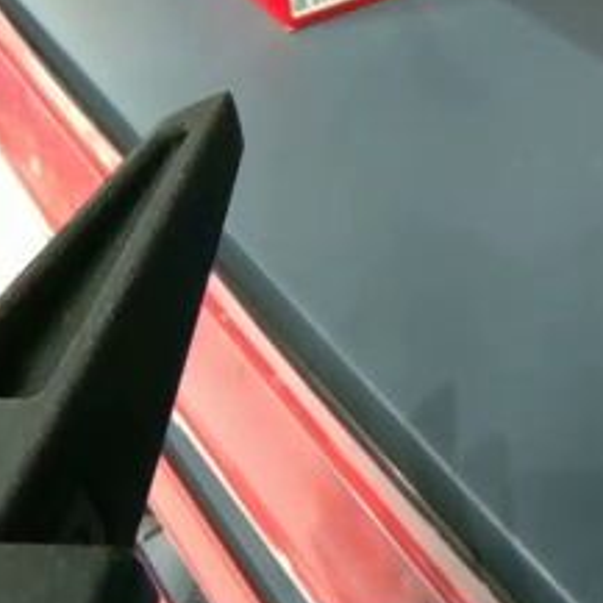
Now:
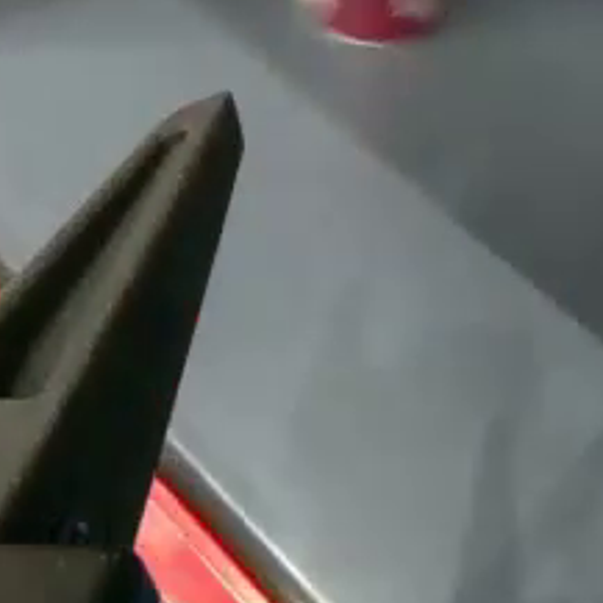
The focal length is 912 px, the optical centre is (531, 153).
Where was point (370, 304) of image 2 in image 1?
out of view
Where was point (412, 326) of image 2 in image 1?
out of view
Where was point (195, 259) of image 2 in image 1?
on the gripper
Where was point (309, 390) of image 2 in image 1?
out of view
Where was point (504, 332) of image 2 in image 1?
out of view
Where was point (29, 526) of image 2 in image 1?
on the gripper
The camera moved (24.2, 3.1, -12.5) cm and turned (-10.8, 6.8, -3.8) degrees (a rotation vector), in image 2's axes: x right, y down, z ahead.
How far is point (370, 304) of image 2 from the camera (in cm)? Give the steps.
In image 1: out of view, so can't triangulate
Estimated depth ≈ 34.1 cm
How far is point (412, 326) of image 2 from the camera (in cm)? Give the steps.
In image 1: out of view, so can't triangulate
Estimated depth ≈ 33.9 cm
